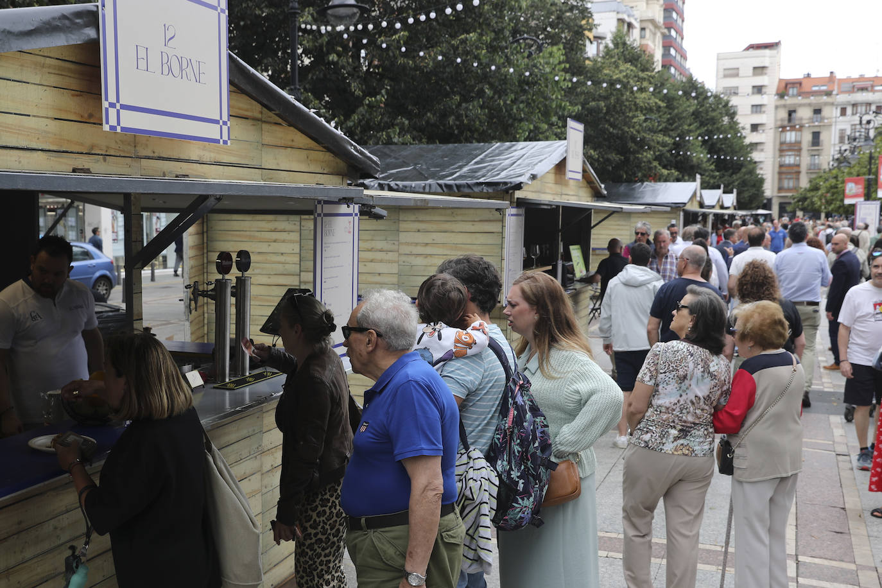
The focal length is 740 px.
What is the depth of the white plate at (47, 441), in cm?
328.9
